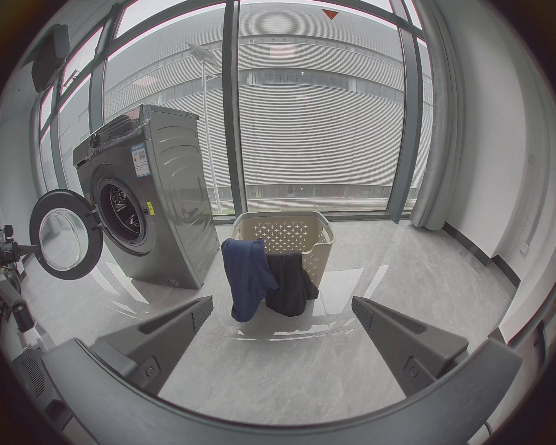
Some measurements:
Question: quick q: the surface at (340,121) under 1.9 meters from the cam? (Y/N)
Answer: Y

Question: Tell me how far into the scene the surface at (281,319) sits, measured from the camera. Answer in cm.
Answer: approximately 58.4 centimeters

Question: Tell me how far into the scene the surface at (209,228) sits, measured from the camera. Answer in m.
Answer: approximately 0.863 meters

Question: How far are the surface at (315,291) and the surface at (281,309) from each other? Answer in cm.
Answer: approximately 15.7 centimeters

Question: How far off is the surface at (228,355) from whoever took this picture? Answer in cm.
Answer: approximately 43.8 centimeters

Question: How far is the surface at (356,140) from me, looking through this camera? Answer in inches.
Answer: approximately 42.8 inches

